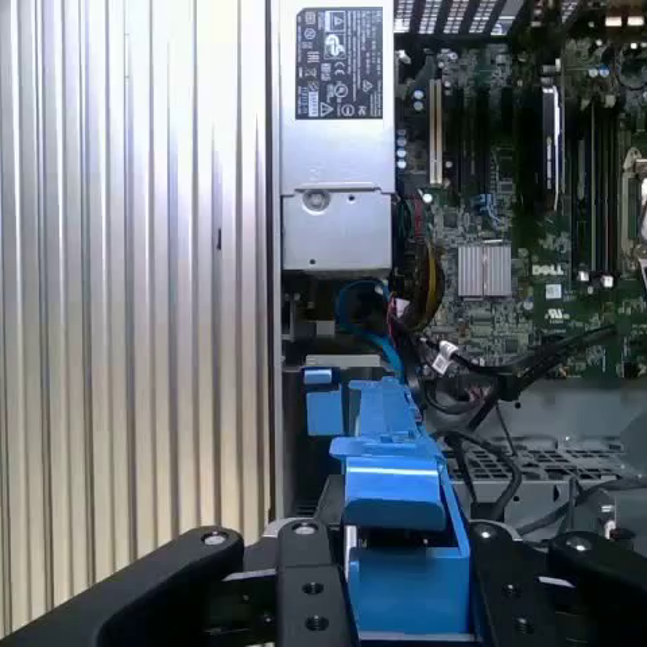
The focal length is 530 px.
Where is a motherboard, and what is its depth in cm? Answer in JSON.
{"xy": [584, 182], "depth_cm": 41.9}
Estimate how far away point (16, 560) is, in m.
0.482
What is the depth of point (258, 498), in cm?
47.7
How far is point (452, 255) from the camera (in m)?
0.444
